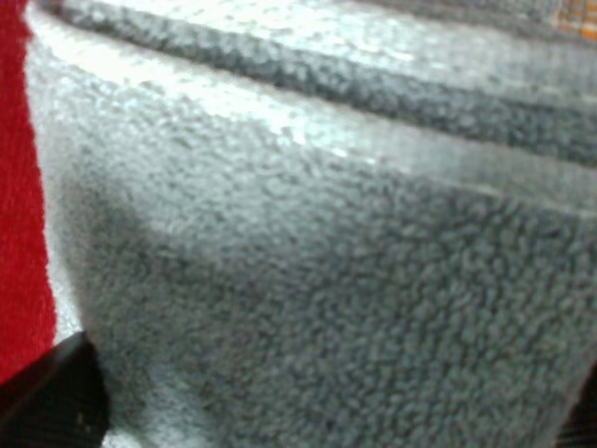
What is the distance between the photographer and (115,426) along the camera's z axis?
105 millimetres

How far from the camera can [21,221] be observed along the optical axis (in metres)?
0.169

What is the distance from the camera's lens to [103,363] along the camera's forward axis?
10.2 centimetres

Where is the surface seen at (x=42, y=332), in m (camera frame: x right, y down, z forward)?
(-0.082, 0.036, 0.184)

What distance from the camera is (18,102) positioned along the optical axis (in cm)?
15.3

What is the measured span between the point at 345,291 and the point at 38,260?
13.2 centimetres

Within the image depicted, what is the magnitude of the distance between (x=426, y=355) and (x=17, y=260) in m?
0.145

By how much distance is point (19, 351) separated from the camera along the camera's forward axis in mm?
189

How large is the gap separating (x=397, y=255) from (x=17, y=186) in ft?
0.439

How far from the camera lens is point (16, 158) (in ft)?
0.527

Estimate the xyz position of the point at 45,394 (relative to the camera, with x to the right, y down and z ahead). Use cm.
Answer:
(-3.8, 2.6, 8.6)

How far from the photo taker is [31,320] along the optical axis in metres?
0.183

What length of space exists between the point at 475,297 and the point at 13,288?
157 mm

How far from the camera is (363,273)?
0.232ft

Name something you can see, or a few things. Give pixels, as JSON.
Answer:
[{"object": "towel", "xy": [327, 281]}]
